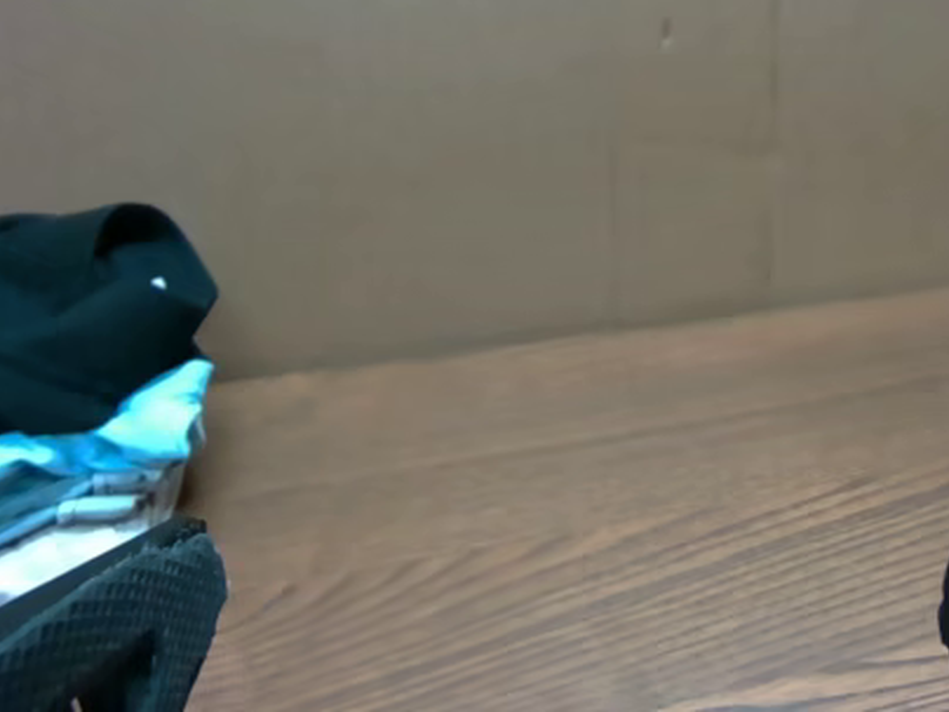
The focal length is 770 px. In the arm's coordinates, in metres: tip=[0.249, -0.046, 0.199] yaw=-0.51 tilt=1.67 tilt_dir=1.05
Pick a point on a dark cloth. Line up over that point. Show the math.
Dark cloth: at (1, 334)
Spot straight below the gripper: below the picture
Gap right in the picture ≈ -0.300 m
Gap up in the picture ≈ 0.277 m
Picture right, in the arm's axes = (cos(yaw), sin(yaw)) = (cos(-0.51), sin(-0.51)) = (0.873, -0.488)
Picture up, in the arm's axes = (-sin(yaw), cos(yaw)) = (0.488, 0.873)
Move = gap right × picture right + gap up × picture up = -0.300 × (0.873, -0.488) + 0.277 × (0.488, 0.873) = (-0.127, 0.388) m
Target = tip + move = (0.249, -0.046) + (-0.127, 0.388) = (0.122, 0.342) m
Distance to move = √((-0.127)² + 0.388²) = 0.408 m
Lined up already (within 0.02 m)? 0.408 ≥ 0.02, so no
